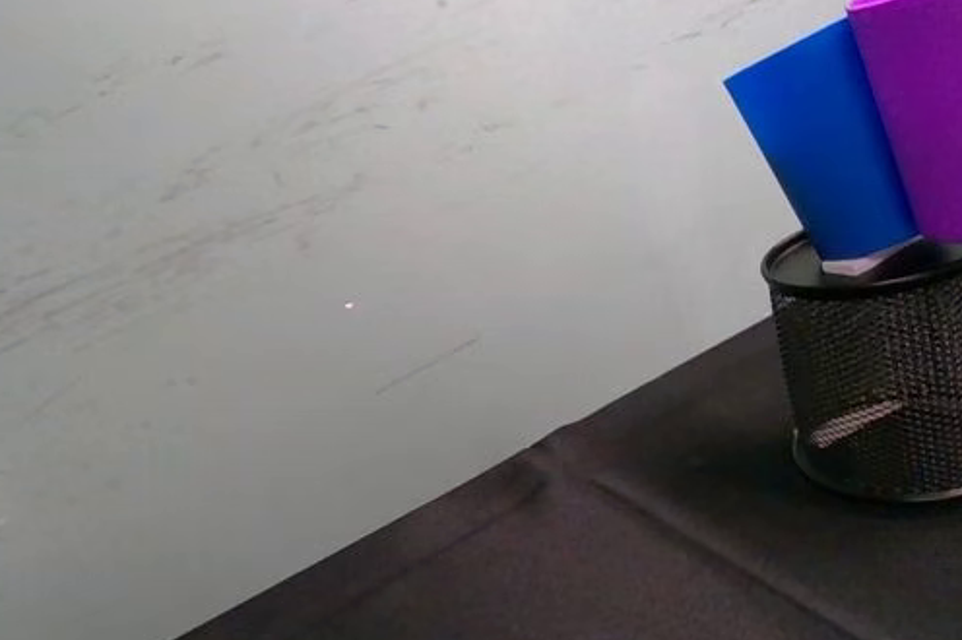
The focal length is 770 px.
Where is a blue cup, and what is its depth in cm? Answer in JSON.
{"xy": [805, 101], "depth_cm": 25.8}
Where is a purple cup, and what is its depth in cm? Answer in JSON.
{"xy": [926, 37], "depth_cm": 23.2}
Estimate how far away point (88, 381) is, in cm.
65.0
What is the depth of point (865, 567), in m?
0.29
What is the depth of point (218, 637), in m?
0.41
